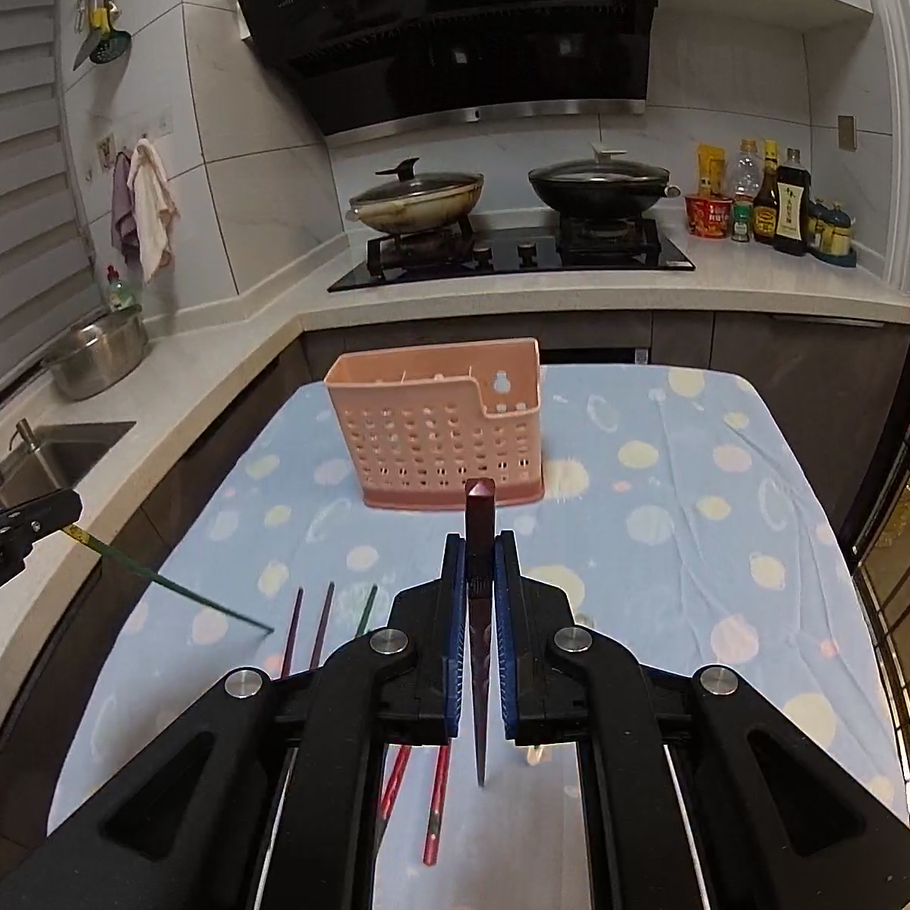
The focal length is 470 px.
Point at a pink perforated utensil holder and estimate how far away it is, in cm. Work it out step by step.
Location: (430, 418)
Opposite edges: (343, 434), (539, 419)
Apparent size = sqrt((539 - 343)^2 + (434 - 419)^2) = 197 px
Physical size: about 18.0 cm
Distance = focal length * physical size / apparent size = 470 * 18.0 / 197 = 42.9 cm
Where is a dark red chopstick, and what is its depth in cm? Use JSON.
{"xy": [439, 781], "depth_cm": 24.7}
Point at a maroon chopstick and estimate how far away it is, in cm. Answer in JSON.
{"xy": [287, 661], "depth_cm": 33.1}
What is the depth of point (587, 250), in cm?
94.2
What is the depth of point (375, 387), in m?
0.385
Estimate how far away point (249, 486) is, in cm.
52.2
